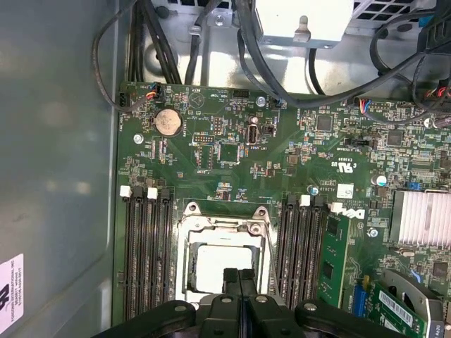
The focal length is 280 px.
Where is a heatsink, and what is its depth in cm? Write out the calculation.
Pixel: (421, 214)
Endpoints: (420, 244), (422, 192)
Size in pixels = √((422 − 420)² + (244 − 192)²) = 52 px
Real size ≈ 4.2 cm
Distance = focal length × real size ÷ size in pixels = 280 × 4.2 ÷ 52 = 22.6 cm
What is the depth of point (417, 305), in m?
0.171
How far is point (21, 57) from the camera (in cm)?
11.7
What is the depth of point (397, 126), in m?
0.221
